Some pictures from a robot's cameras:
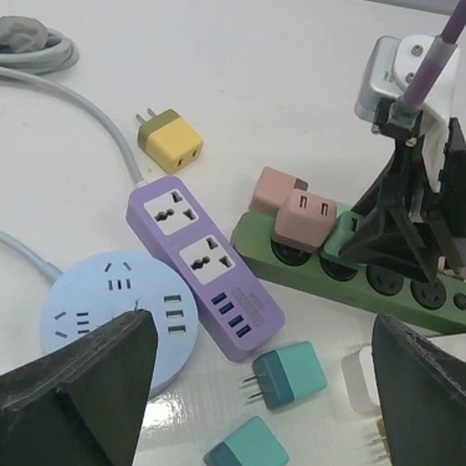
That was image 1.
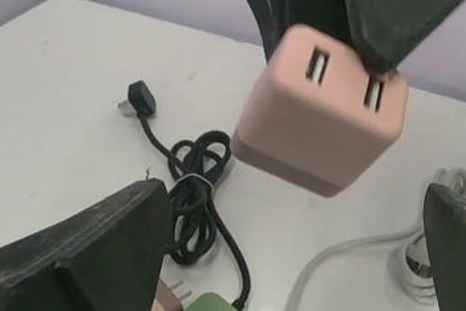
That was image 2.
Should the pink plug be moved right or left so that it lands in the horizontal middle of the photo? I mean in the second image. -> Left
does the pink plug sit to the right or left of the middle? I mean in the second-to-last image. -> Right
